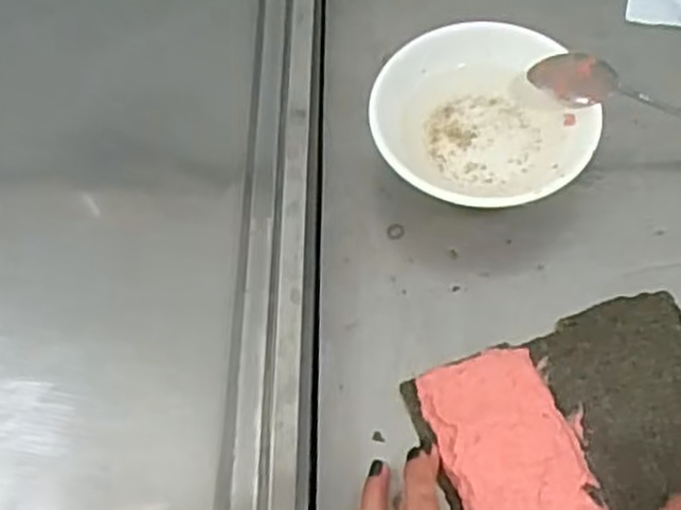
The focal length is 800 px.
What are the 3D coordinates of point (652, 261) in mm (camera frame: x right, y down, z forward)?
(201, 4, 502)

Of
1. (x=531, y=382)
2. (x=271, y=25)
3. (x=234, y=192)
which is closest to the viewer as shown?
(x=531, y=382)

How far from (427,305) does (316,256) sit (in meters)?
0.08

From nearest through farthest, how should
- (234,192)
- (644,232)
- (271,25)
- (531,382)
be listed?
1. (531,382)
2. (644,232)
3. (234,192)
4. (271,25)

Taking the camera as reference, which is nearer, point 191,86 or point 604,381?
point 604,381

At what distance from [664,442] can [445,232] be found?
18.9cm

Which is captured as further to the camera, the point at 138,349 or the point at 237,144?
the point at 237,144

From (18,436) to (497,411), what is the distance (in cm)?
28.8

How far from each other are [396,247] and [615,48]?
22.7 cm

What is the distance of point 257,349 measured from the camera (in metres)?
0.50

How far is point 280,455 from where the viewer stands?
16.44 inches

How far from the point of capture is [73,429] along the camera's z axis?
49.6cm

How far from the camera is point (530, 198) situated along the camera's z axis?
0.49m

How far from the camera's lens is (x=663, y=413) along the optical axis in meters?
0.45

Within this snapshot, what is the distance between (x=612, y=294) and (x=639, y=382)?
61mm

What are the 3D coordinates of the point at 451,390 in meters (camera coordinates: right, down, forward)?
(0.066, 0.080, 0.464)

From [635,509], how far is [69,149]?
45.4cm

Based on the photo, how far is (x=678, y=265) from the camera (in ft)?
1.64

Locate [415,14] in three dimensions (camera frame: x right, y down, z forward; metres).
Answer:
(0.060, -0.189, 0.635)

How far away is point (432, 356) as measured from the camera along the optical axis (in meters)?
0.49

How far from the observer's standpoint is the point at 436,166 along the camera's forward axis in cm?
53.7

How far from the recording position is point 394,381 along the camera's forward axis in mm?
479

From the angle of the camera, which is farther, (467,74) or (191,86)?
(191,86)
